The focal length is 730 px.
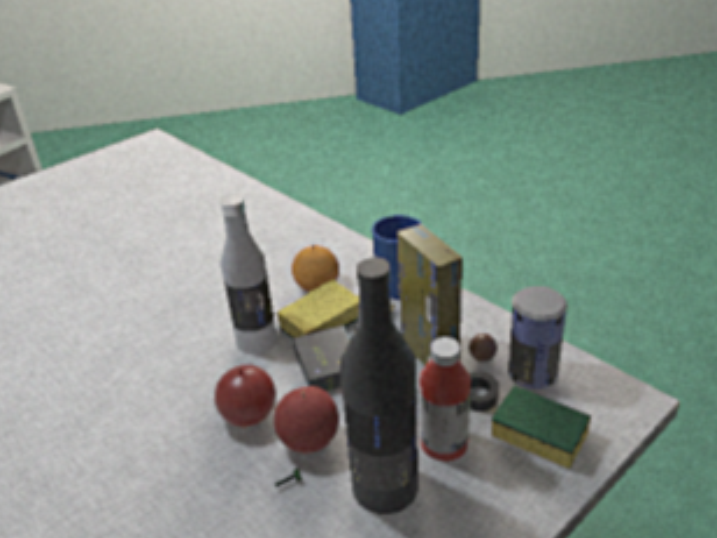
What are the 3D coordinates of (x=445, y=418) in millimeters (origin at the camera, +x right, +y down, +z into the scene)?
(97, 165, 808)

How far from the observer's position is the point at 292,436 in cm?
83.4

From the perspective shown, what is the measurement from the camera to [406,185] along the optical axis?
289.5cm

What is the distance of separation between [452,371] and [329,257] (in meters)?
0.370

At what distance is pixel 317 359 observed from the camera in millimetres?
964

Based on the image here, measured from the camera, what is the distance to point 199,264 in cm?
121.8

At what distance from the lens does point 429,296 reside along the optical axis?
0.901 m

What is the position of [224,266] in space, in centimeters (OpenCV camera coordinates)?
(-17.3, -0.3, 95.2)

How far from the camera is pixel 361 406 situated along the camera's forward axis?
0.708 metres

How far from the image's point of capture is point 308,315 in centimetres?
103.7

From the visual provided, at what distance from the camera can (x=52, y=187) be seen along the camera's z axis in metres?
1.477

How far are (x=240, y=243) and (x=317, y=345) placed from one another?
174mm

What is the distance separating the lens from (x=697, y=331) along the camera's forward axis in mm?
2080

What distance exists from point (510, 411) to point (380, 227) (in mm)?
365

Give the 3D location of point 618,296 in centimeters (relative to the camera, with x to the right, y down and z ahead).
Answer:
(79.9, 8.6, 223.3)

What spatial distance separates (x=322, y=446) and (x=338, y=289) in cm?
29.2

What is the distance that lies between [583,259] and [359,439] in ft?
6.026

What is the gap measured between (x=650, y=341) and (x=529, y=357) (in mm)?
1315
